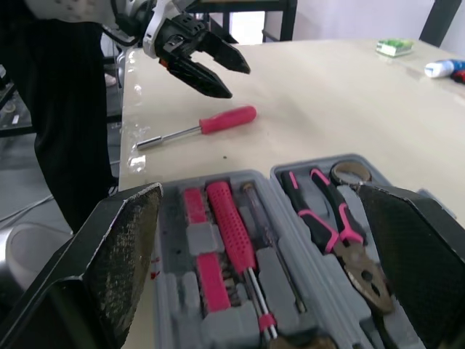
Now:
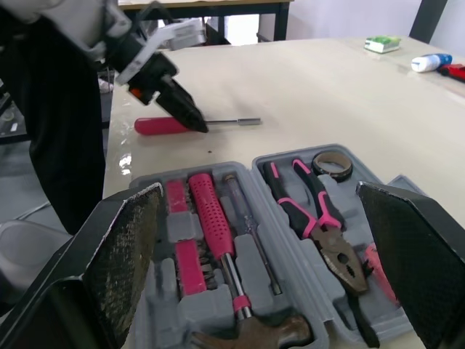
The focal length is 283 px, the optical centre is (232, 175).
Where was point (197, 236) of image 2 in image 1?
[218, 249]
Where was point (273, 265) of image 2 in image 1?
[297, 281]
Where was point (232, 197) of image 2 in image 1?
[251, 207]
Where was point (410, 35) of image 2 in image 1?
[421, 38]
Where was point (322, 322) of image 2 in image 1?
[351, 344]
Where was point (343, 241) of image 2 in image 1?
[366, 257]
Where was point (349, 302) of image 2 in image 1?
[374, 322]
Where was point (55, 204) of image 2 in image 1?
[59, 201]
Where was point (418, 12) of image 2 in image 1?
[430, 15]
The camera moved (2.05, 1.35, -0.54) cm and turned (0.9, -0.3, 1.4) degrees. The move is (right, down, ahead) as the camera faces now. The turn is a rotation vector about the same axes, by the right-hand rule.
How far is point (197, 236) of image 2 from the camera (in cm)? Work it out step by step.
In image 1: (218, 249)
Lens distortion: small
With the camera's turn undone = (218, 249) rotated by (-0.9, 0.3, -1.4) degrees = (221, 254)
Shift in x = 221 − 197 = 24 px
Pixels from centre = 221 − 232 = -11 px
Depth = (focal length × move right − pixels from centre × move ahead) / shift = (283 × 2.05 − (-11) × (-0.54)) / 24 = (580.15 − 5.94) / 24 = 574.21 / 24 = 23.9 cm
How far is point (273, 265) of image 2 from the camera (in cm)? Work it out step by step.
In image 1: (297, 281)
Lens distortion: small
With the camera's turn undone = (297, 281) rotated by (-0.9, 0.3, -1.4) degrees = (302, 285)
Shift in x = 302 − 273 = 29 px
Pixels from centre = 302 − 232 = 70 px
Depth = (focal length × move right − pixels from centre × move ahead) / shift = (283 × 2.05 − 70 × (-0.54)) / 29 = (580.15 − (-37.8)) / 29 = 617.95 / 29 = 21.3 cm
